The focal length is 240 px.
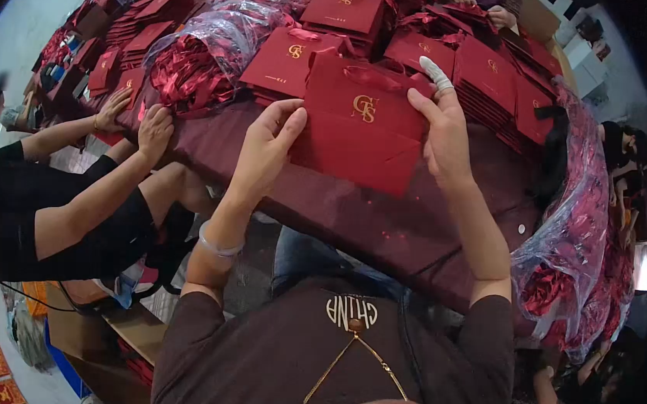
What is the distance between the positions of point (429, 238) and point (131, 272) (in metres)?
0.854

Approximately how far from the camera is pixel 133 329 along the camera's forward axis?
0.511 m

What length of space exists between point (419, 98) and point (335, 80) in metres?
0.097

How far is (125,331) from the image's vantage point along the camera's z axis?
19.29 inches

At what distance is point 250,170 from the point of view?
0.798 ft

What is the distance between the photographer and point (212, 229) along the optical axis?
10.79 inches

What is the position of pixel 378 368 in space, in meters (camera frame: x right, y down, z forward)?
(0.055, 0.154, 0.176)

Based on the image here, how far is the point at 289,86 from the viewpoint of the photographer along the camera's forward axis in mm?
353

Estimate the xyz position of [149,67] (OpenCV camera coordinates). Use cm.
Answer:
(-44.0, -36.3, 41.4)

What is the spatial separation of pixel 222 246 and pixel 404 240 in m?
0.291

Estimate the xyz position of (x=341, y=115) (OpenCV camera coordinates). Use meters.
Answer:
(0.022, -0.100, 0.261)

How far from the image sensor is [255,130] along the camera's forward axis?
0.246 m

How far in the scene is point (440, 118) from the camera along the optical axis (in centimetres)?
21.0

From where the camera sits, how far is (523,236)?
1.250ft

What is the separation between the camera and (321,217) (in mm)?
406

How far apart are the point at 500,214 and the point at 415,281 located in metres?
0.242

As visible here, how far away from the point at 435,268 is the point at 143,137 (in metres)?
0.652
